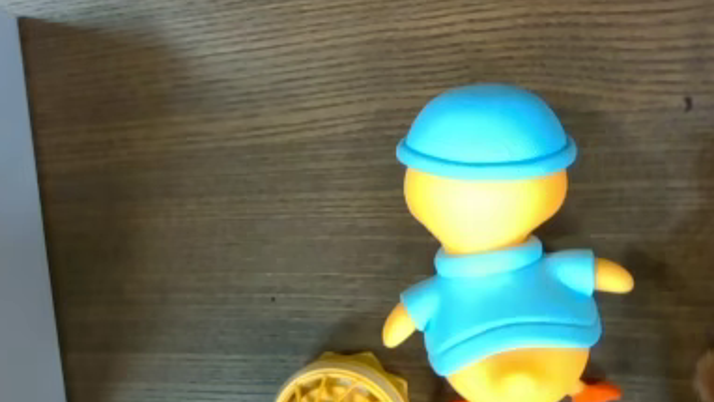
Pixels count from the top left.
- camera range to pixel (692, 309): 20.5 cm
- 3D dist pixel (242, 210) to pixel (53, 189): 8.6 cm
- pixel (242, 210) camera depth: 23.9 cm
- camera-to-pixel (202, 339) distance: 24.5 cm
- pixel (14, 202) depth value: 24.6 cm
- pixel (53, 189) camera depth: 25.7 cm
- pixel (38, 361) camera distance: 24.7 cm
